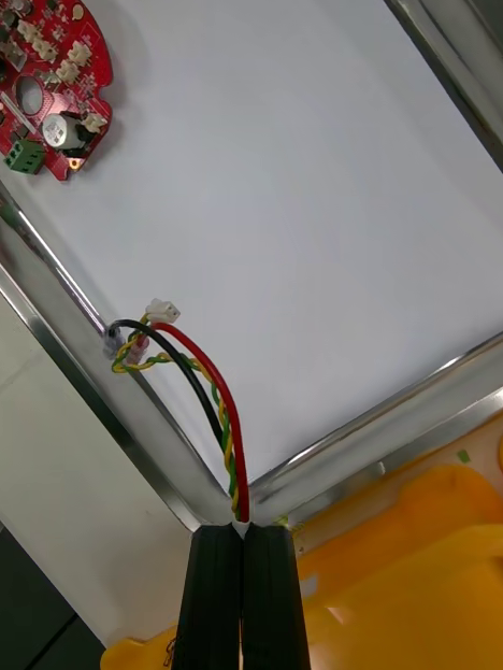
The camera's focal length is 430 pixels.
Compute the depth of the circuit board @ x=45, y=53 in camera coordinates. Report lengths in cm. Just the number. 20.5
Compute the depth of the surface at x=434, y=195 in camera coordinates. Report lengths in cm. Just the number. 20.6
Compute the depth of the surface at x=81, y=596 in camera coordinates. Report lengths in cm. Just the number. 29.8
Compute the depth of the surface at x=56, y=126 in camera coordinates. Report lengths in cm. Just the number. 20.5
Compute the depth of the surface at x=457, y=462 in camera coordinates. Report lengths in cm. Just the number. 23.2
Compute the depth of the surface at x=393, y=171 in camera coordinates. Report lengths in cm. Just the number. 20.7
